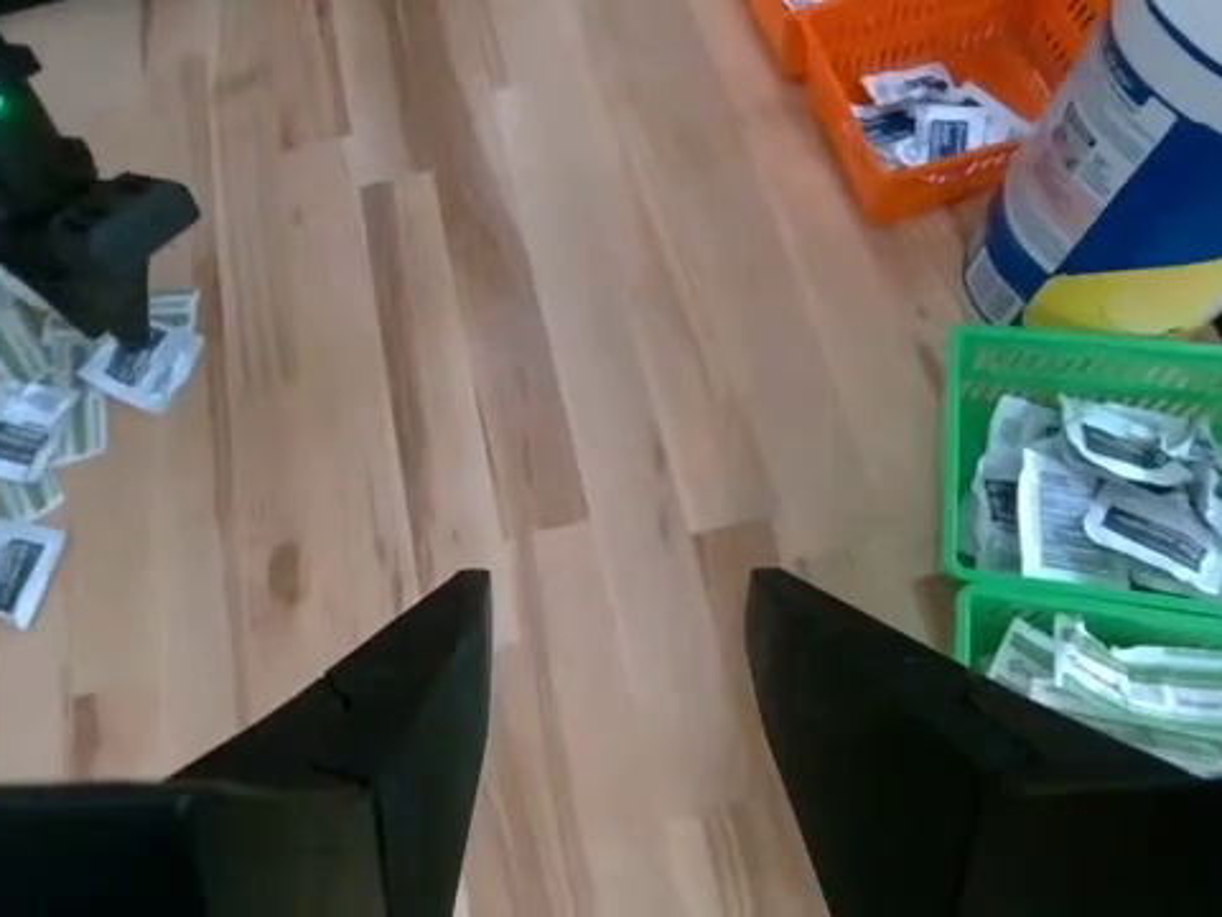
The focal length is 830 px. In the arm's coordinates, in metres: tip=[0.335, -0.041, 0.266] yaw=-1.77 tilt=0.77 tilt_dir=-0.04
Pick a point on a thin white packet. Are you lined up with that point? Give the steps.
Thin white packet: at (1144, 523)
Where the gripper would land if lowered vertically: (669, 740)
Error right in the picture ≈ 0.196 m
Error up in the picture ≈ 0.078 m
Picture right, in the arm's axes = (cos(yaw), sin(yaw)) = (cos(-1.77), sin(-1.77)) = (-0.198, -0.980)
Picture up, in the arm's axes = (-sin(yaw), cos(yaw)) = (0.980, -0.198)
Move = error right × picture right + error up × picture up = 0.196 × (-0.198, -0.980) + 0.078 × (0.980, -0.198) = (0.038, -0.208) m
Goal = tip + move = (0.335, -0.041) + (0.038, -0.208) = (0.373, -0.249) m
Distance to move = √(0.038² + (-0.208)²) = 0.211 m
Lined up (within 0.02 m)? 0.211 ≥ 0.02, so no
